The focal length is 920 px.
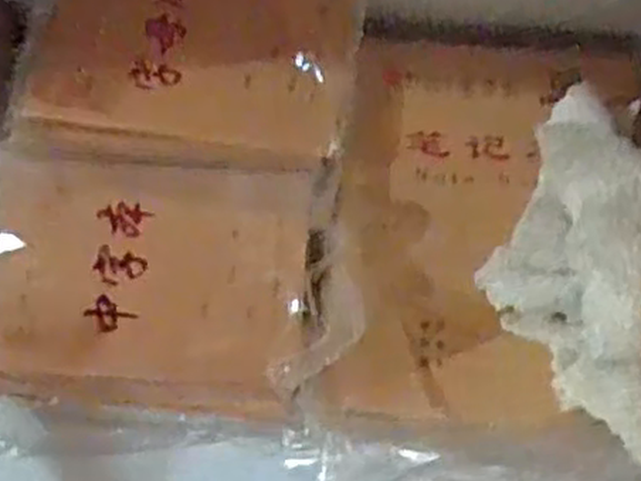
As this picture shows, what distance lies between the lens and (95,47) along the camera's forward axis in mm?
572

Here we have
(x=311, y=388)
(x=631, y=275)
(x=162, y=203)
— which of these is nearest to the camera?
(x=631, y=275)

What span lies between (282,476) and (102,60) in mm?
274

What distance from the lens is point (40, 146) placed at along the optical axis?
0.552 meters

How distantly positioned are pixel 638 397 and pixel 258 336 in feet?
0.672

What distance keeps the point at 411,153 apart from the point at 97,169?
0.627ft

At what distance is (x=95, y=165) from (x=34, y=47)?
9.0 centimetres

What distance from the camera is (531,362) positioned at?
20.18 inches

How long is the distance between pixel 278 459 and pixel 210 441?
4.0 centimetres

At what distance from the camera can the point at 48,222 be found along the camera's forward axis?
0.538m

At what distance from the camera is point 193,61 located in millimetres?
566

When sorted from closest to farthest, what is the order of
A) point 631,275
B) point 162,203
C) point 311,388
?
point 631,275
point 311,388
point 162,203

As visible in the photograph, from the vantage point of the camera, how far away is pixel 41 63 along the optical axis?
571 millimetres

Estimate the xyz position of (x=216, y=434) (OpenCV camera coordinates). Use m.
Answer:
(-0.059, 0.110, 0.516)

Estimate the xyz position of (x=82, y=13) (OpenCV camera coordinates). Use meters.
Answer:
(-0.148, -0.141, 0.578)

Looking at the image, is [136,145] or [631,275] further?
[136,145]

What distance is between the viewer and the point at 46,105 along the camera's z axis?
55.9 cm

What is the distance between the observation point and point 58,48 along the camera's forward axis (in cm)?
57.3

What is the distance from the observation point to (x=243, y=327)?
0.520 m

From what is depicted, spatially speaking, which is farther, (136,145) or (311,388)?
(136,145)

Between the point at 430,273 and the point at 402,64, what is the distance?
147 millimetres

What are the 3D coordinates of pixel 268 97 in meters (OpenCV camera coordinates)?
(-0.031, -0.086, 0.560)

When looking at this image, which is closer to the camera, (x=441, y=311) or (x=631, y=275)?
(x=631, y=275)
